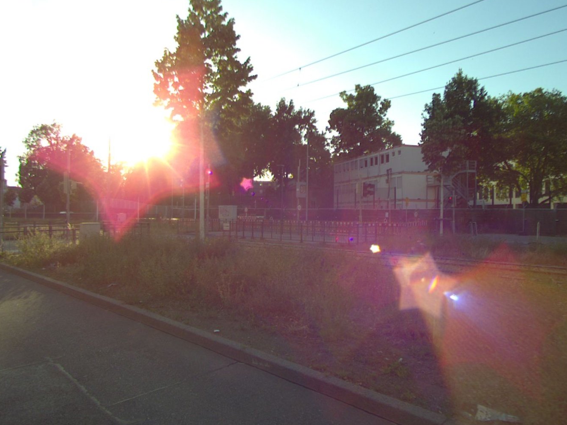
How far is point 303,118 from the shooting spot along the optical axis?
187 feet

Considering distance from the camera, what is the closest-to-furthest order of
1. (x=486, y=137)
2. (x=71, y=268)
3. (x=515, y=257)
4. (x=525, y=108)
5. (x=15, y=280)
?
(x=15, y=280) < (x=71, y=268) < (x=515, y=257) < (x=486, y=137) < (x=525, y=108)

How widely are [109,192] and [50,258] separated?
36.6 meters

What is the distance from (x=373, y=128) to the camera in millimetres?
67051

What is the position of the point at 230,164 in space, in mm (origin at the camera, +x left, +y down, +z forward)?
(9561, -8435, 76135)

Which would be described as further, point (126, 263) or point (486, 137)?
point (486, 137)

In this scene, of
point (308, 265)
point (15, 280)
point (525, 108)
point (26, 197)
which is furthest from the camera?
point (26, 197)

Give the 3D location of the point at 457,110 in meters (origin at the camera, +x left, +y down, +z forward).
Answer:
(-20.94, -11.98, 51.17)

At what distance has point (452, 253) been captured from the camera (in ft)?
51.8

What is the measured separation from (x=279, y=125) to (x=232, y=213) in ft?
61.1

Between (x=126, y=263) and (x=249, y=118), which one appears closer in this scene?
(x=126, y=263)

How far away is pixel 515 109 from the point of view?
57438 millimetres

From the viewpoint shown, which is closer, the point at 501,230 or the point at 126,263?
the point at 126,263

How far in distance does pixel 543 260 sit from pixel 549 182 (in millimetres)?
63808

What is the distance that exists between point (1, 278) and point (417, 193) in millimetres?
40825

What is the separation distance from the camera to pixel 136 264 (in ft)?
26.9

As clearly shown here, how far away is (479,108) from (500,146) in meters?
6.17

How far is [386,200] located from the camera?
4716cm

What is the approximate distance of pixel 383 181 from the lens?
47.8 metres

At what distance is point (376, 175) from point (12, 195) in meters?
65.2

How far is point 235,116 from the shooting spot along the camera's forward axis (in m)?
10.1

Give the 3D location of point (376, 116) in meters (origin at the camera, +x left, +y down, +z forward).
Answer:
(-15.28, -15.25, 69.44)

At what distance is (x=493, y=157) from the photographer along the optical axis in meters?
52.7
